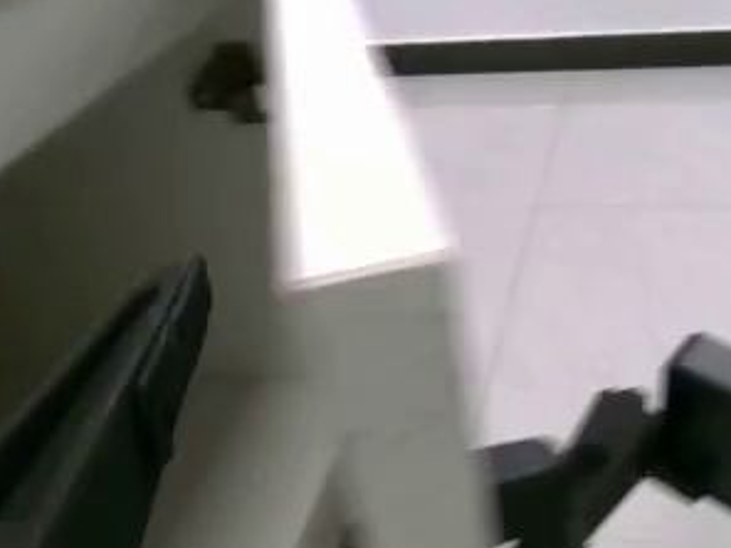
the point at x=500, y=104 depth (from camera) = 1.9 m
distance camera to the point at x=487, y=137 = 1.9 m
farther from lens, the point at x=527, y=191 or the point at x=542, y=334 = the point at x=527, y=191
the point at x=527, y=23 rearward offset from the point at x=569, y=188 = 0.3 m
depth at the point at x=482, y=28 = 2.0 m
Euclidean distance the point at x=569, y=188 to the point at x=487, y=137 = 0.3 m
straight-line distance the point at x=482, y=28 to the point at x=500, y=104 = 0.2 m
